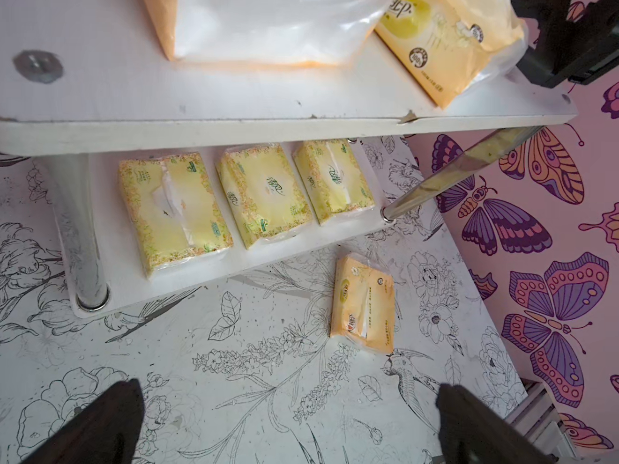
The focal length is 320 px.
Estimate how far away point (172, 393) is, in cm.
37.1
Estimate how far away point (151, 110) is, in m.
0.107
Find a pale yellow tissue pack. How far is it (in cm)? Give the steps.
Position in the image: (166, 187)
Opposite edges: (154, 159), (189, 258)
Size in the image = sqrt((189 - 154)**2 + (258 - 159)**2) = 105 px
Physical size ~ 11.6 cm
Depth = focal length * physical size / size in the image = 320 * 11.6 / 105 = 35.4 cm
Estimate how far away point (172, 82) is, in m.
0.115
